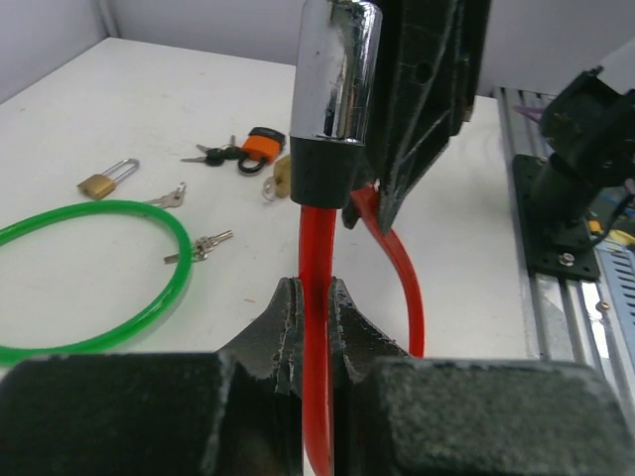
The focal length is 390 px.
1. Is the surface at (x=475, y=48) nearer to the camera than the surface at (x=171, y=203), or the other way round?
the surface at (x=475, y=48)
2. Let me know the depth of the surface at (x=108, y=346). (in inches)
roughly 12.0 inches
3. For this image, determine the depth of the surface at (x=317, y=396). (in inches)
roughly 5.7 inches
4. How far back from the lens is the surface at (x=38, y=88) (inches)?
roughly 22.9 inches
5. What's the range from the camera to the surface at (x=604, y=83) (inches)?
roughly 13.4 inches
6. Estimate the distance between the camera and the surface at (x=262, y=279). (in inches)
roughly 14.5 inches
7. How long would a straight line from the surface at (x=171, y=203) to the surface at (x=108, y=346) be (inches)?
roughly 6.9 inches
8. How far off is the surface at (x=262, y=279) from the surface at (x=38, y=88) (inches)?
roughly 19.9 inches
